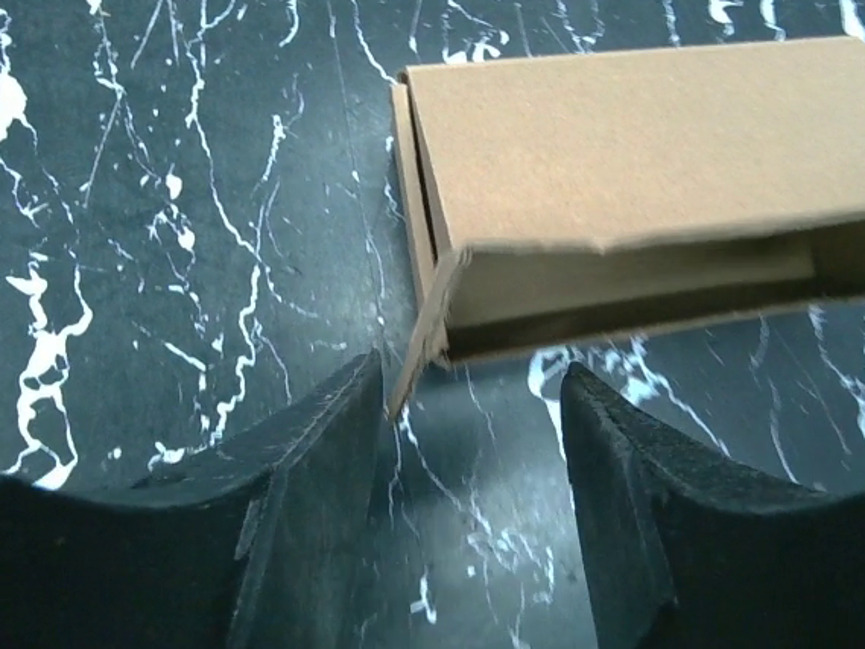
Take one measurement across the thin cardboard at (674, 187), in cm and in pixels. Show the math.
Actual span ≈ 10.4 cm
Opposite edges: (665, 49), (684, 326)
Span in pixels = √((684 − 665)² + (326 − 49)²) = 278 px
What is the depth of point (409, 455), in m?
0.227
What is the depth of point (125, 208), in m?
0.225
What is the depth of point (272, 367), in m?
0.225
